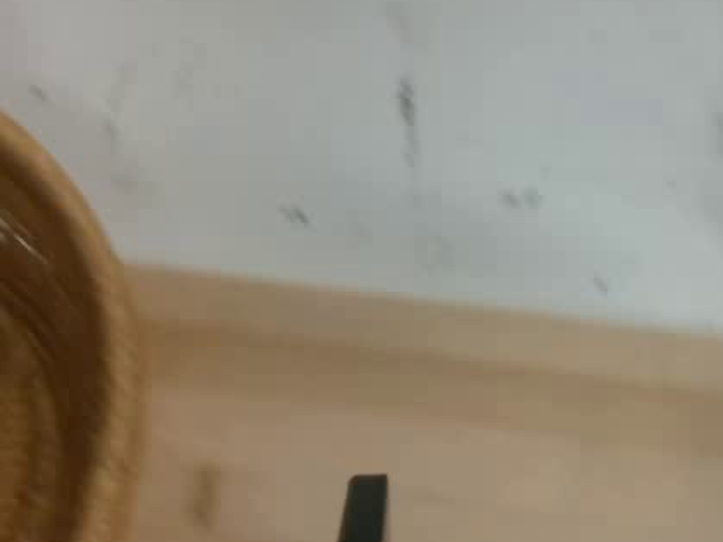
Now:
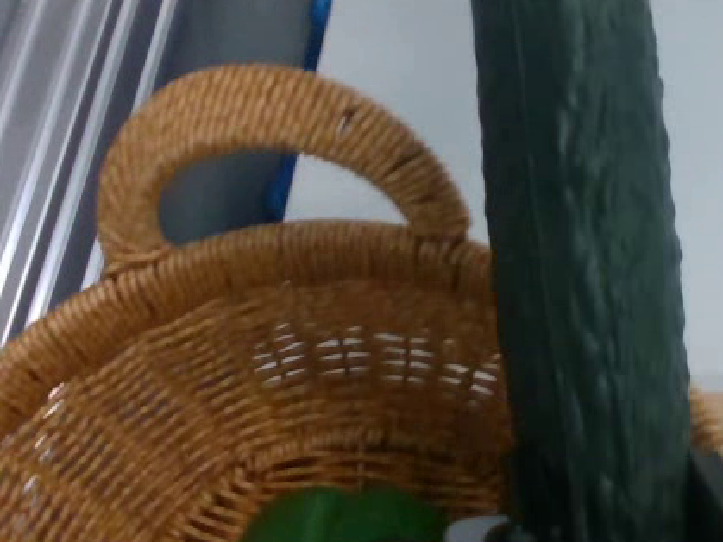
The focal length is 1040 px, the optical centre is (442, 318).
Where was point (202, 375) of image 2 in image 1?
out of view
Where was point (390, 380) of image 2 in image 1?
out of view
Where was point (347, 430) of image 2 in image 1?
out of view
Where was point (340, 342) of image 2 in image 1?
out of view
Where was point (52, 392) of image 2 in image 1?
out of view
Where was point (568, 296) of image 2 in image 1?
out of view
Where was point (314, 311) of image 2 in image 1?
out of view
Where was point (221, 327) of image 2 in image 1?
out of view
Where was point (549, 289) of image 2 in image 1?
out of view
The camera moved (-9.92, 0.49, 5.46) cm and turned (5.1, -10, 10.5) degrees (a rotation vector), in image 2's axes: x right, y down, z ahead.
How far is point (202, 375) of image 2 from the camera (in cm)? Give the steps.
Match in image 1: out of view, so can't triangulate
Depth by eye ≈ 32.5 cm
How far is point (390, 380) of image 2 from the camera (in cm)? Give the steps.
Match in image 1: out of view, so can't triangulate
Depth by eye ≈ 32.8 cm
